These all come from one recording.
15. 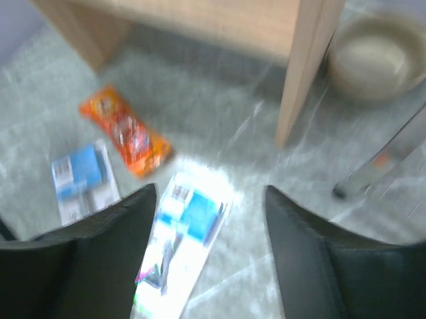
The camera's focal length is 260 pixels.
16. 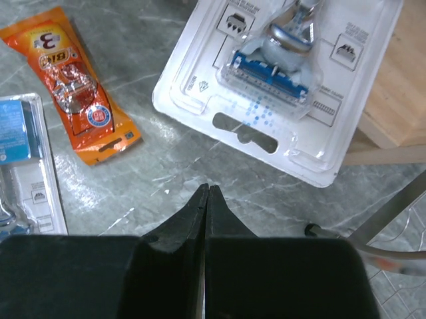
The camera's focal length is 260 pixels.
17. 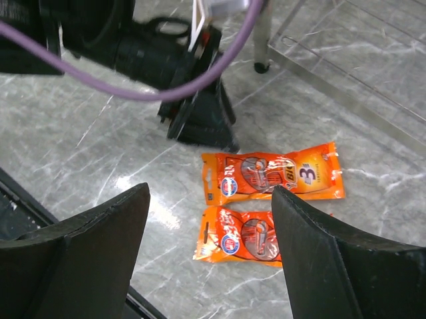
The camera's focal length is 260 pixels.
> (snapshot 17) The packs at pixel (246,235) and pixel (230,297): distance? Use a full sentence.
The vector from the packs at pixel (246,235) to pixel (230,297) has a length of 9.1 cm.
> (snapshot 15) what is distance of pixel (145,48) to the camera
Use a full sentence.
The camera sees pixel (145,48) at a depth of 51.2 cm.
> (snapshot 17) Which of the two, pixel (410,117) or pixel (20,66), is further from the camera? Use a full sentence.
Ranking pixel (410,117) and pixel (20,66) by depth, the farther comes out as pixel (410,117).
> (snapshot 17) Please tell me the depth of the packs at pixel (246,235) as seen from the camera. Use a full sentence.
Measured from the camera, the packs at pixel (246,235) are 33.7 cm away.
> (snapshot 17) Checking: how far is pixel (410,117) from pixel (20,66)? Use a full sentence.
The vector from pixel (410,117) to pixel (20,66) has a length of 44.6 cm.
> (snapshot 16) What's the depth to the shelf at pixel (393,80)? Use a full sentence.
The distance between the camera and the shelf at pixel (393,80) comes out to 14.6 cm.
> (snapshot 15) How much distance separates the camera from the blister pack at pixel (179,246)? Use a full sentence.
The distance from the camera to the blister pack at pixel (179,246) is 38.4 cm.
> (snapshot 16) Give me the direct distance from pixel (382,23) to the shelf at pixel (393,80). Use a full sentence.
Pixel (382,23) and the shelf at pixel (393,80) are 3.2 cm apart.
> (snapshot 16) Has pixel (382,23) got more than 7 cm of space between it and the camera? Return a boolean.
True
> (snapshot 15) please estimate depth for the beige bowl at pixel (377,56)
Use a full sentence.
Relative to the camera, the beige bowl at pixel (377,56) sits at a depth of 43.1 cm.
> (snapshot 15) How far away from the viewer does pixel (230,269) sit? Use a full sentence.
From the lens, pixel (230,269) is about 36.5 cm away.
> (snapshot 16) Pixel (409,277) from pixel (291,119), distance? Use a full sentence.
The 3D distance between pixel (409,277) and pixel (291,119) comes to 40.6 cm.
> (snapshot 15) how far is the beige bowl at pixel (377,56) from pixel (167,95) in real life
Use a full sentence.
The segment joining pixel (167,95) and the beige bowl at pixel (377,56) has a length of 36.3 cm.
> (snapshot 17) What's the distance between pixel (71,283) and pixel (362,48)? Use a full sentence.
A straight line from pixel (71,283) to pixel (362,48) would be 43.4 cm long.
